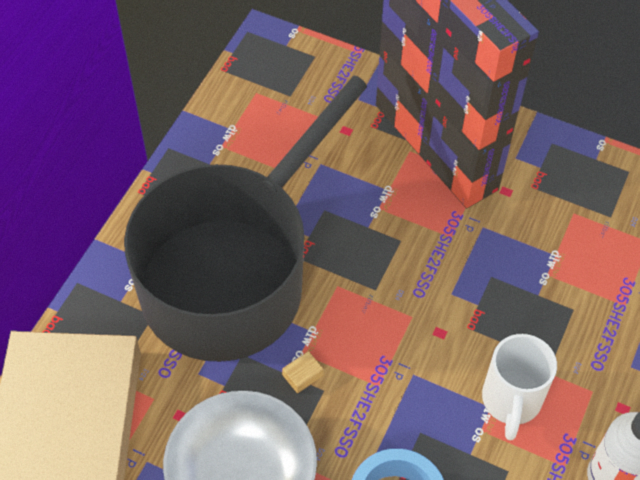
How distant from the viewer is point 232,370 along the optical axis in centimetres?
131.1

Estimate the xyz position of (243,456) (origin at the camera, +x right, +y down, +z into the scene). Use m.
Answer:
(-0.084, 0.237, 1.251)

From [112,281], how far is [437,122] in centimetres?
43.6

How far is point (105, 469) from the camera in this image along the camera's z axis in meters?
1.200

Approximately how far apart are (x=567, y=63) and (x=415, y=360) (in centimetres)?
124.2

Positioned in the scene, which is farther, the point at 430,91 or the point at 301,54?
the point at 301,54

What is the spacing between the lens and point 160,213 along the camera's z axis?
1347 mm

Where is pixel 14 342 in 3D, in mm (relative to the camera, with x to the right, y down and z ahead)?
(-341, 114, 1278)

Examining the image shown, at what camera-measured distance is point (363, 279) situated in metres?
1.376

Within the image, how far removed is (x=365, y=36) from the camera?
241.4 centimetres

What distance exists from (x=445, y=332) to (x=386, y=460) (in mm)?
199

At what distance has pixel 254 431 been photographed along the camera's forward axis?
1.261 m

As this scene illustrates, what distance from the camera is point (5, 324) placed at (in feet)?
5.983

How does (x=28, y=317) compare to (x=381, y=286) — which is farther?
(x=28, y=317)

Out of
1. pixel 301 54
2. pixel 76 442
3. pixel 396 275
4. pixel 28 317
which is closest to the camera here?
pixel 76 442

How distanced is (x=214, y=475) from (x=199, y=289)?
0.233 m

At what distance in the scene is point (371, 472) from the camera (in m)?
1.205

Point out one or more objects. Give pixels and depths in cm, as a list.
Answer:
- mug (520,371): 130.8 cm
- block (302,372): 129.0 cm
